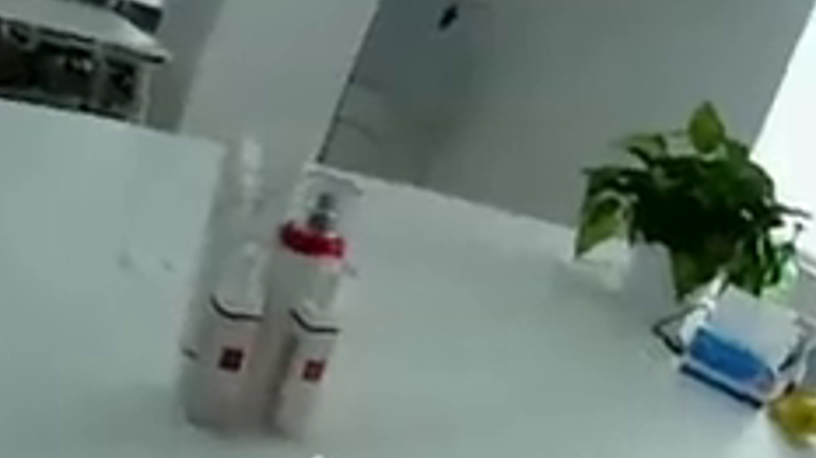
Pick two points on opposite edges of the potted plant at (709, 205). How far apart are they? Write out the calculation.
Real span ~ 27.7 cm
Edge pixels: (636, 267), (757, 166)
Span in pixels = sqrt((757 - 636)**2 + (267 - 166)**2) = 158 px
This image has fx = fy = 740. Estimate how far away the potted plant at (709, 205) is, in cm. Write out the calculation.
Distance = focal length * real span / span in pixels = 740 * 27.7 / 158 = 129.7 cm
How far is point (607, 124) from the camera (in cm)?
301.9
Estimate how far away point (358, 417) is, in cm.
54.0
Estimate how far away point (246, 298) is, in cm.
42.2
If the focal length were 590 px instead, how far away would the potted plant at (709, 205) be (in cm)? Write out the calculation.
Distance = focal length * real span / span in pixels = 590 * 27.7 / 158 = 103.4 cm
